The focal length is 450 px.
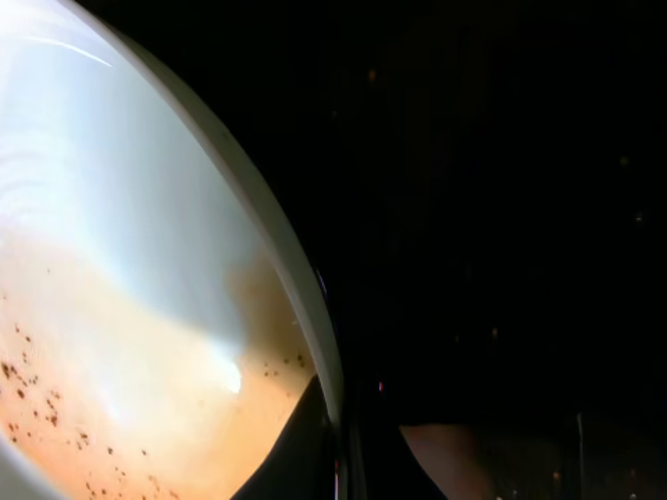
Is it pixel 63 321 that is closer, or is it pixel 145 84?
pixel 145 84

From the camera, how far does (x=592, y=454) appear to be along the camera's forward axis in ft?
0.267

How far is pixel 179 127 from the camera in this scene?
0.102 metres

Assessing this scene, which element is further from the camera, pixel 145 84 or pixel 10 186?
pixel 10 186

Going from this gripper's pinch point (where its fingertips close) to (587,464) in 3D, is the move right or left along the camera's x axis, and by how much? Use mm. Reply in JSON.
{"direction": "right", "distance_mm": 46}

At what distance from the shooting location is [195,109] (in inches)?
3.88

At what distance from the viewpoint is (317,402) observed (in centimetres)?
8.2

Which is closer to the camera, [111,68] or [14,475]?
[111,68]

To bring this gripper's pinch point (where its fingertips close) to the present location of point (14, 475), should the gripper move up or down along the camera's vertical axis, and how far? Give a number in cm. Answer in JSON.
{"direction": "down", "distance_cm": 4.7}

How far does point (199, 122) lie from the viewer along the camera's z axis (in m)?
0.099

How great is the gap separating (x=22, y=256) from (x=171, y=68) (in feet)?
0.290

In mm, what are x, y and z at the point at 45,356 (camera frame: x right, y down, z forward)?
(-98, 36, 153)

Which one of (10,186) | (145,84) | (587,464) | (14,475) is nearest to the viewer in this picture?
(587,464)

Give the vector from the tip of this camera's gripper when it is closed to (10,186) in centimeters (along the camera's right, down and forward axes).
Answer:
(-9.8, -5.3, 4.0)

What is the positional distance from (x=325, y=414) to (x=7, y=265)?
0.414 ft

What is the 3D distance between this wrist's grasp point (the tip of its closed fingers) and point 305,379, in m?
0.015

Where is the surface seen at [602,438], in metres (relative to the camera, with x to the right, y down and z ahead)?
(0.048, 0.034, 0.080)

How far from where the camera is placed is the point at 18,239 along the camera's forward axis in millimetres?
142

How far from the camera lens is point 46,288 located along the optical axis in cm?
14.4

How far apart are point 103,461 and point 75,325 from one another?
49 mm

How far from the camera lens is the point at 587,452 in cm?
8.2

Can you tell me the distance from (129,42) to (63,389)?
11.7 centimetres

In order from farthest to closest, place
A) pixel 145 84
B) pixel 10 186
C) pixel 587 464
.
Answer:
pixel 10 186
pixel 145 84
pixel 587 464

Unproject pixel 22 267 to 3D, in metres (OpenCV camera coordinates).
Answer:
(-0.100, 0.006, 0.145)

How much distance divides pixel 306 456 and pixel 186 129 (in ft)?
0.240

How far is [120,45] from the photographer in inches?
4.03
